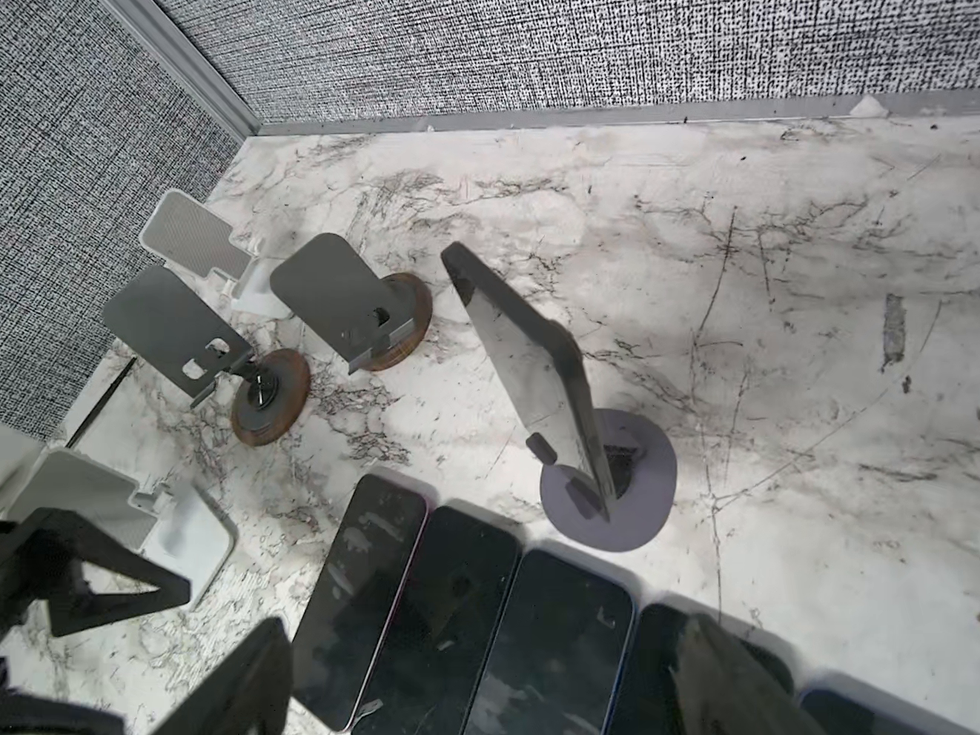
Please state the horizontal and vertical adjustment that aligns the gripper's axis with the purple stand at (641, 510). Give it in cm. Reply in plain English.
The alignment correction needed for the purple stand at (641, 510) in gripper coordinates is 10.1 cm right and 11.7 cm down.
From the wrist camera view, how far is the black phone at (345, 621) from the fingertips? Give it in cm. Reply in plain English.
Approximately 28.8 cm.
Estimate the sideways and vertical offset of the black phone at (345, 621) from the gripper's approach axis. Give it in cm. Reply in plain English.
The sideways and vertical offset from the gripper's axis to the black phone at (345, 621) is 8.7 cm left and 21.5 cm down.
